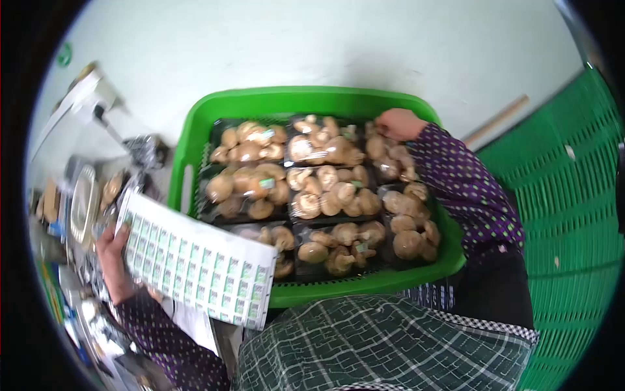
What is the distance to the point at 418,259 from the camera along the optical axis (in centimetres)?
38.0

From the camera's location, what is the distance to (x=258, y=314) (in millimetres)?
229

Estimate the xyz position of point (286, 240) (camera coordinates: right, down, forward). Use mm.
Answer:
(-82, 97, 369)

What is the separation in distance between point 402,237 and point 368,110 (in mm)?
317

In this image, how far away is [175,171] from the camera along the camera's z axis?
0.977 feet

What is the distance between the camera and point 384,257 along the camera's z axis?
43.3 centimetres

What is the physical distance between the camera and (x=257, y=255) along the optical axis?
9.93 inches

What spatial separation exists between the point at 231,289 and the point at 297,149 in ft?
0.991

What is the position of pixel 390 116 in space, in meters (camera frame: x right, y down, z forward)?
(0.130, -0.156, 0.391)

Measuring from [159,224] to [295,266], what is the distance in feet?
0.853

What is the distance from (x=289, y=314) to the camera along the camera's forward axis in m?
0.255

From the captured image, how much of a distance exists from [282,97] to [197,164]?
25.4 centimetres

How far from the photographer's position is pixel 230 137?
0.423 meters

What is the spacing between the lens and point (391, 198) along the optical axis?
16.46 inches

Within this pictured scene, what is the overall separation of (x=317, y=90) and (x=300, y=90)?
37 millimetres

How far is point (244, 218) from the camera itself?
14.68 inches

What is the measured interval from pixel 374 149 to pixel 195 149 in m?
0.412

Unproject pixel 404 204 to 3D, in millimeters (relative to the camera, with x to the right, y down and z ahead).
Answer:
(161, 31, 405)
